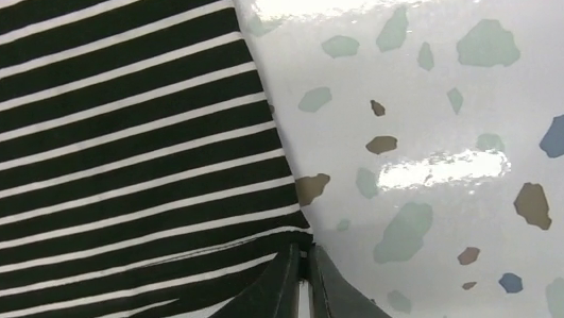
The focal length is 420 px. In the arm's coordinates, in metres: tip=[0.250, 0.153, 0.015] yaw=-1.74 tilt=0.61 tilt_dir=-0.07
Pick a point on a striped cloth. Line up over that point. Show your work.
Striped cloth: pixel (126, 193)
Going straight down, the gripper lands at: (304, 248)
Gap right in the image ≈ -0.064 m
Gap up in the image ≈ 0.020 m
Image right, in the arm's axes = (cos(yaw), sin(yaw)) = (cos(-1.74), sin(-1.74)) = (-0.168, -0.986)
Image up, in the arm's axes = (-sin(yaw), cos(yaw)) = (0.986, -0.168)
Move = gap right × image right + gap up × image up = -0.064 × (-0.168, -0.986) + 0.020 × (0.986, -0.168) = (0.030, 0.060) m
Target = tip + move = (0.250, 0.153) + (0.030, 0.060) = (0.280, 0.213) m
Length of the move = √(0.030² + 0.060²) = 0.067 m
Lined up to begin with (within 0.02 m)? 0.067 ≥ 0.02, so no
